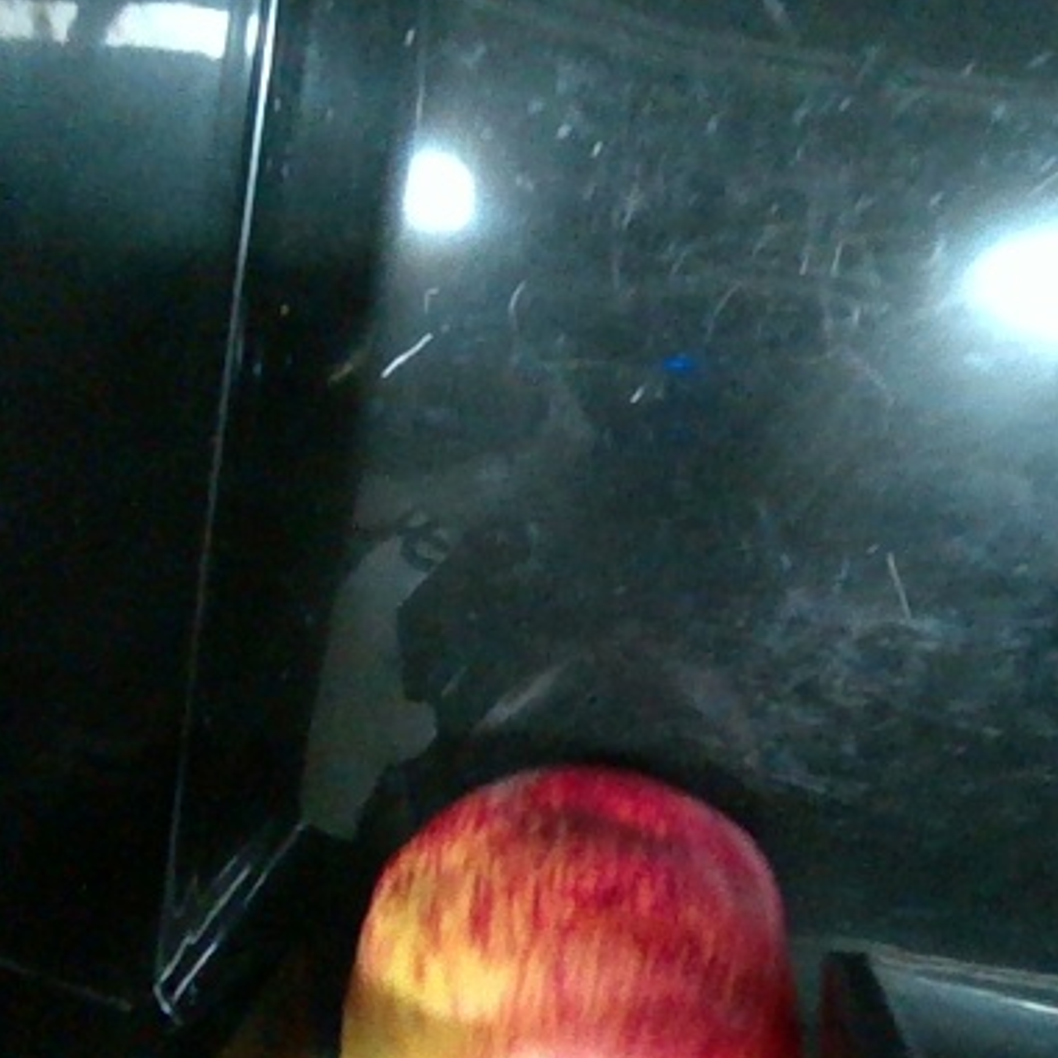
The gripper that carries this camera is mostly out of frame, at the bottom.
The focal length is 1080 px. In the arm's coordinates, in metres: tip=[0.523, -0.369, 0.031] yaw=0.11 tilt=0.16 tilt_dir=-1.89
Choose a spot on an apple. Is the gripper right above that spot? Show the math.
Apple: pixel (570, 1020)
Going straight down, the gripper lands at: (560, 1026)
Gap right in the picture ≈ 0.007 m
Gap up in the picture ≈ 0.022 m
Picture right, in the arm's axes = (cos(yaw), sin(yaw)) = (cos(0.11), sin(0.11)) = (0.994, 0.110)
Picture up, in the arm's axes = (-sin(yaw), cos(yaw)) = (-0.110, 0.994)
Move = gap right × picture right + gap up × picture up = 0.007 × (0.994, 0.110) + 0.022 × (-0.110, 0.994) = (0.005, 0.023) m
Goal = tip + move = (0.523, -0.369) + (0.005, 0.023) = (0.528, -0.346) m
Length of the move = √(0.005² + 0.023²) = 0.024 m
Lined up (within 0.02 m)? 0.024 ≥ 0.02, so no
